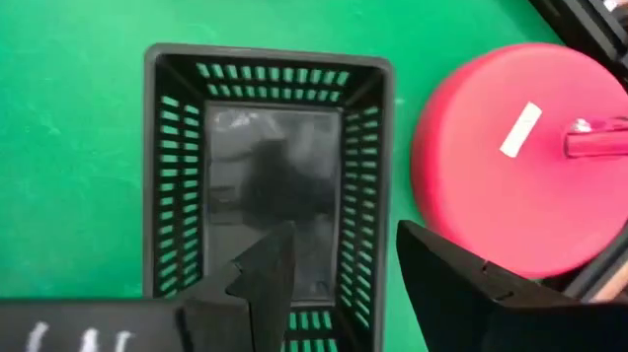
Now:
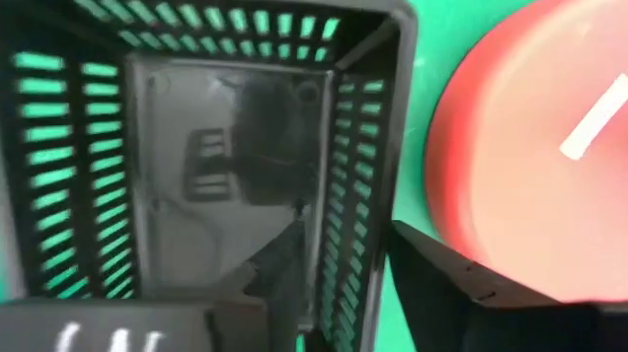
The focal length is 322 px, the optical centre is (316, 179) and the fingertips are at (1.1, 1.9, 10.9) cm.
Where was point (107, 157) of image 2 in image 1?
[190, 168]
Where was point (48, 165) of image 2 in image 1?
[167, 176]
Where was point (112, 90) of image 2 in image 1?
[196, 123]
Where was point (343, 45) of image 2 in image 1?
[349, 89]
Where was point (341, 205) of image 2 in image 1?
[353, 210]
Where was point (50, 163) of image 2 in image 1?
[168, 173]
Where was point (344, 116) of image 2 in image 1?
[352, 137]
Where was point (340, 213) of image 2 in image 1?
[352, 217]
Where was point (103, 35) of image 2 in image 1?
[196, 87]
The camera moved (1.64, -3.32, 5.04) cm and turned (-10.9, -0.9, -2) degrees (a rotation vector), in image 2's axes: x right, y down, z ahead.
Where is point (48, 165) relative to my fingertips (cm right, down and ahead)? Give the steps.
Match in image 1: (167, 176)
Lens distortion: small
Corrected for the turn = (167, 176) rotated by (10.9, 0.9, 2) degrees = (171, 109)
Disparity in x = 171 - 48 = 123 px
Pixels from centre = 171 - 316 = -145 px
Depth = (focal length × move right - pixels from centre × move ahead) / disparity = (322 × 1.64 - (-145) × 5.04) / 123 = (528.08 - (-730.8)) / 123 = 1258.88 / 123 = 10.2 cm
Right of the camera = (x - centre x) × depth / focal length = (48 - 316) × 10.2 / 322 = -8.5 cm
Down from the camera = (y - centre y) × depth / focal length = (165 - 179) × 10.2 / 322 = -0.4 cm
From the fingertips = (right, down, depth) - fingertips = (-8.5, -0.4, 10.2) - (1.1, 1.9, 10.9) = (-9.6, -2.3, -0.7) cm
Between the fingers? no
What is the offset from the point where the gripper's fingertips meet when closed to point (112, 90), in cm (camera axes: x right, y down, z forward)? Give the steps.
Match in image 1: (196, 123)
Lens distortion: small
Corrected for the turn = (196, 123) rotated by (10.9, 0.9, 2) degrees = (199, 53)
Disparity in x = 199 - 112 = 87 px
Pixels from centre = 199 - 316 = -117 px
Depth = (focal length × move right - pixels from centre × move ahead) / disparity = (322 × 1.64 - (-117) × 5.04) / 87 = (528.08 - (-589.68)) / 87 = 1117.76 / 87 = 12.8 cm
Right of the camera = (x - centre x) × depth / focal length = (112 - 316) × 12.8 / 322 = -8.1 cm
Down from the camera = (y - centre y) × depth / focal length = (90 - 179) × 12.8 / 322 = -3.5 cm
From the fingertips = (right, down, depth) - fingertips = (-8.1, -3.5, 12.8) - (1.1, 1.9, 10.9) = (-9.2, -5.4, 1.9) cm
Between the fingers? no
